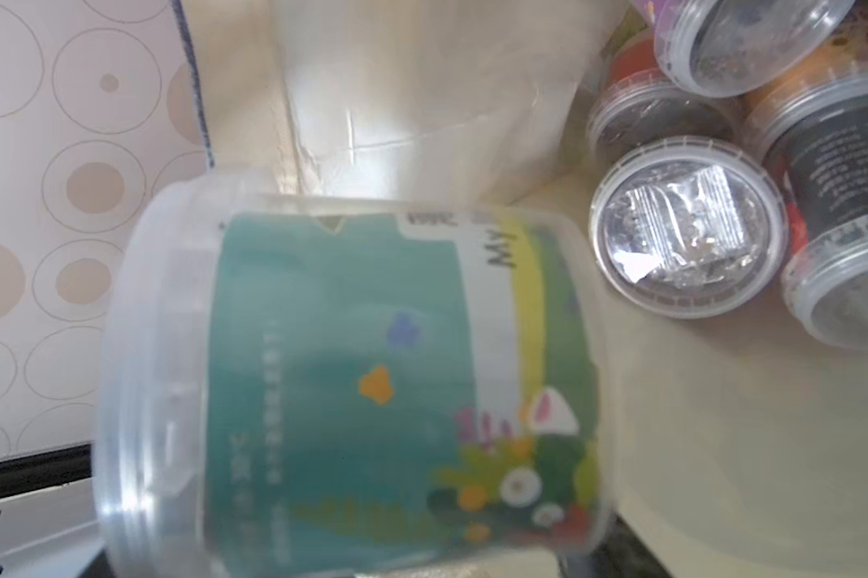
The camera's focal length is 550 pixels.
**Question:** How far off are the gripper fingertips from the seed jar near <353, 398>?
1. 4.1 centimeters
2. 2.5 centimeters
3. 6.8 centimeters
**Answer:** 1. 4.1 centimeters

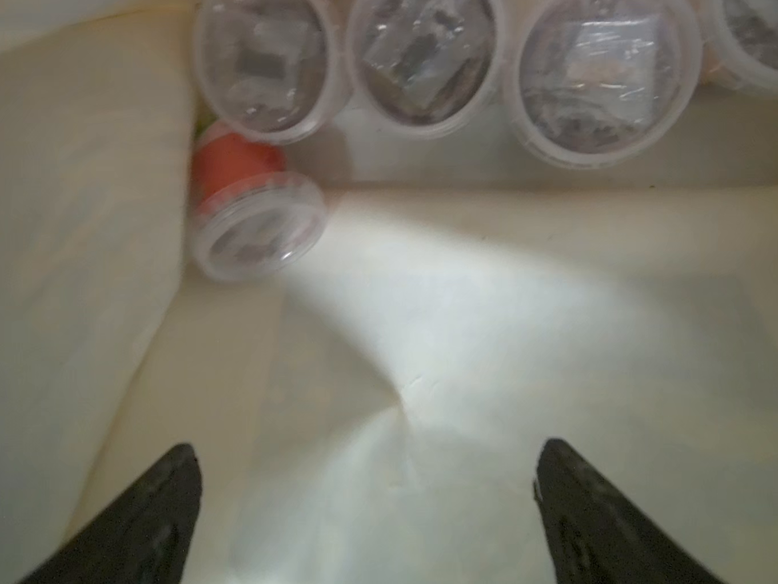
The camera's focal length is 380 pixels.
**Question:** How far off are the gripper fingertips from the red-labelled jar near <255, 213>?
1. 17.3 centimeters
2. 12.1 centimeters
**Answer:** 2. 12.1 centimeters

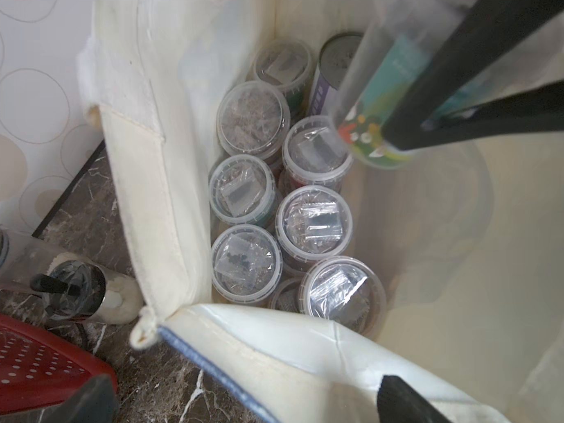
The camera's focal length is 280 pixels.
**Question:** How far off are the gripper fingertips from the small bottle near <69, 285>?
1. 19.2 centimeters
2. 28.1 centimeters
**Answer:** 2. 28.1 centimeters

